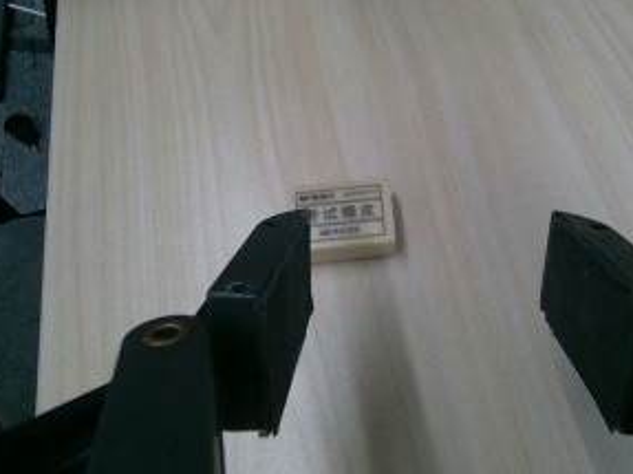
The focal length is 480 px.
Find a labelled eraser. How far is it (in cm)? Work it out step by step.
Pixel: (351, 208)
Edge pixels: (342, 185), (349, 259)
Apparent size = sqrt((349 - 342)^2 + (259 - 185)^2) = 74 px
Physical size ≈ 2.4 cm
Distance from the camera = focal length * physical size / apparent size = 480 * 2.4 / 74 = 15.6 cm
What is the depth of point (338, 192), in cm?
15.2
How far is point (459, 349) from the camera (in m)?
0.144
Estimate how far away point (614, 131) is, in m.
0.172
